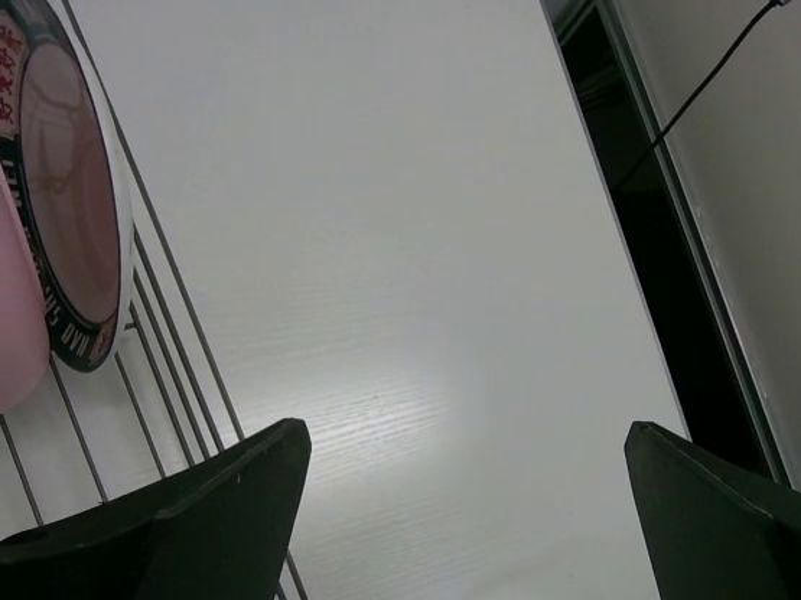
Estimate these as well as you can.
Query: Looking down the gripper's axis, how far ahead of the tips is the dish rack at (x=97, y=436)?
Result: 10.2 cm.
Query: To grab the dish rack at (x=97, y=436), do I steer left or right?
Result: Left.
